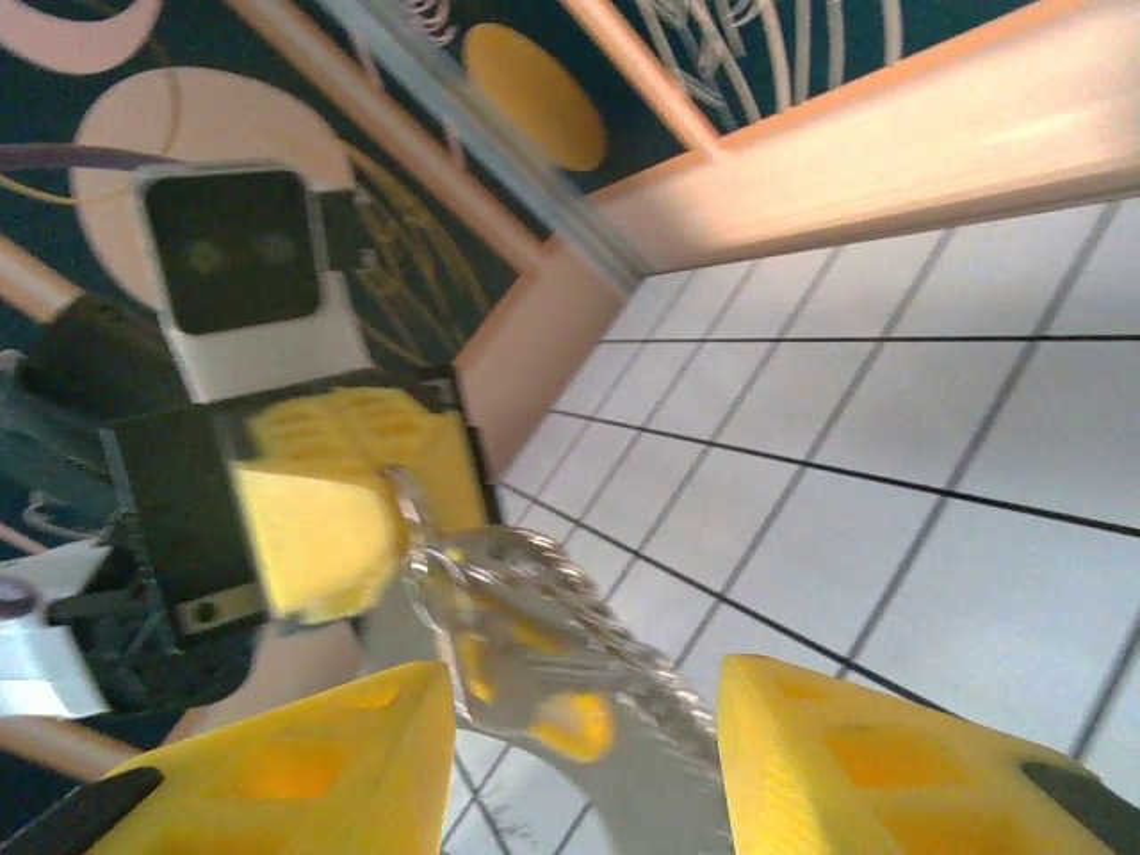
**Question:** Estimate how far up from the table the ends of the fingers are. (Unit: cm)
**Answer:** 23.7

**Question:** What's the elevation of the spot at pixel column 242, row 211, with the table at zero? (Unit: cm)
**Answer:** 31.6

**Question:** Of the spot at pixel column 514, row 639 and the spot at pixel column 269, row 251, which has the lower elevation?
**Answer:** spot at pixel column 514, row 639

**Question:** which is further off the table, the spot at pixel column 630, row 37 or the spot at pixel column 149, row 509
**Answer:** spot at pixel column 149, row 509

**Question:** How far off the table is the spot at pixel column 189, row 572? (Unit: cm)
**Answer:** 27.0

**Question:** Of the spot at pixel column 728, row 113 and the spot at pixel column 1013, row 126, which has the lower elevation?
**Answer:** spot at pixel column 1013, row 126

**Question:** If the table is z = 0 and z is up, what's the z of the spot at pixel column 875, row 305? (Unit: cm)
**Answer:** 0.0

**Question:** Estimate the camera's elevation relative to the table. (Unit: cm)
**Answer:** 29.6

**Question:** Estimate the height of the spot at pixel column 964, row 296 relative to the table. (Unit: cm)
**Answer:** 0.0

